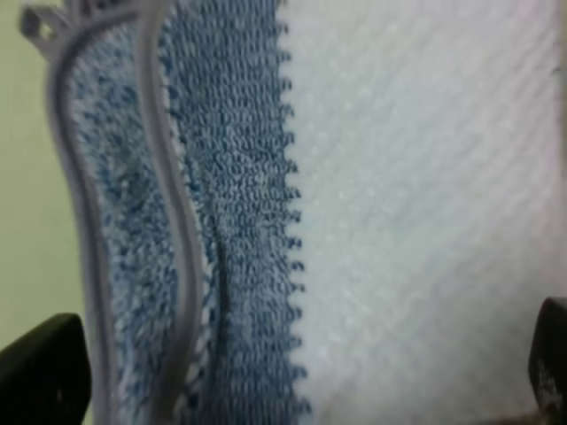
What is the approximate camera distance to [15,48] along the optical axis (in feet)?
0.786

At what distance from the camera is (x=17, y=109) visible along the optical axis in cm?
23.9

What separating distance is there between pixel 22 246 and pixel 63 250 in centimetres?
2.0

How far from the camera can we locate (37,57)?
238 mm

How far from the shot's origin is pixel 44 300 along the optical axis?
9.36 inches

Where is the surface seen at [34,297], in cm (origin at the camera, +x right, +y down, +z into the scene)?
(-10.8, 3.8, 23.8)

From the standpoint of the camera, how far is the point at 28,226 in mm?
239

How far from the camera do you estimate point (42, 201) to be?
237 millimetres

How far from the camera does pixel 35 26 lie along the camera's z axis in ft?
0.779

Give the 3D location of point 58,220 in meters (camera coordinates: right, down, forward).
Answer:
(-0.097, 0.004, 0.236)

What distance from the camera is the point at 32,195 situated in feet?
0.780

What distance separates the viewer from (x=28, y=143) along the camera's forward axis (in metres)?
0.238

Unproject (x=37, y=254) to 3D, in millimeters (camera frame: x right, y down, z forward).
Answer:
(-107, 19, 238)
